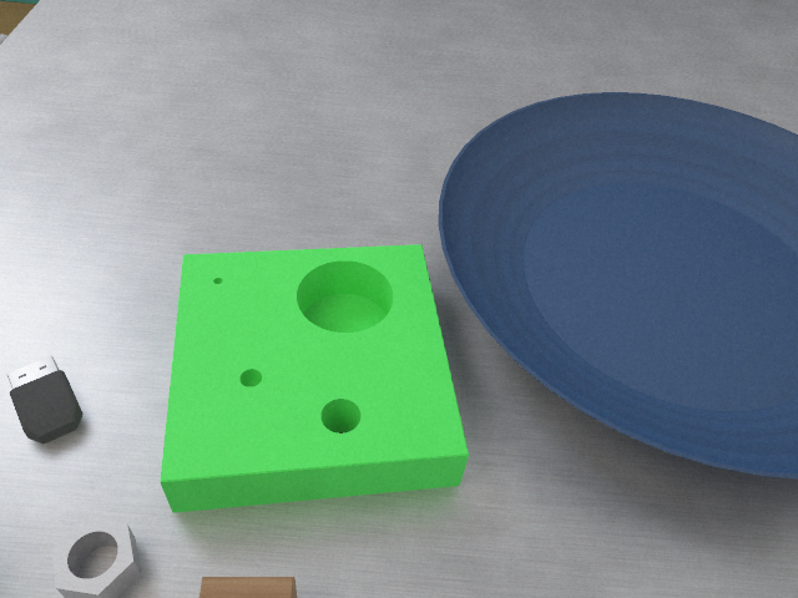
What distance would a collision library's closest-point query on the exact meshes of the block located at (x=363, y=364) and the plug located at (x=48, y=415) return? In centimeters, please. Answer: 4 centimetres
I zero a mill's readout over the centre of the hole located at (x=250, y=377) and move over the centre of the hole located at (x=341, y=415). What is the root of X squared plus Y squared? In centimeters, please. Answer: 4 centimetres
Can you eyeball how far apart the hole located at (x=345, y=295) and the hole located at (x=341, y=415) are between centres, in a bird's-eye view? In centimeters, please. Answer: 6 centimetres
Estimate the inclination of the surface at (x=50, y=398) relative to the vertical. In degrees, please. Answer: 90°
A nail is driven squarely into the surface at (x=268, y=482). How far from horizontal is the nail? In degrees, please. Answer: 0°
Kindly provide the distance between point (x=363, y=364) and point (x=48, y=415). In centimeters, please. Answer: 13 centimetres
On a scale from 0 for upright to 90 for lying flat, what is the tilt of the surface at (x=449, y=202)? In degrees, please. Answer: 41°
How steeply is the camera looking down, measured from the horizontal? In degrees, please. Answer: 48°
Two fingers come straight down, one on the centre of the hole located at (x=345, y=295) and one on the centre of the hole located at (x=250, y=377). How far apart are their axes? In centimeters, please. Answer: 6 centimetres
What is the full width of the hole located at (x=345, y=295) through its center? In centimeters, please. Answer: 4 centimetres
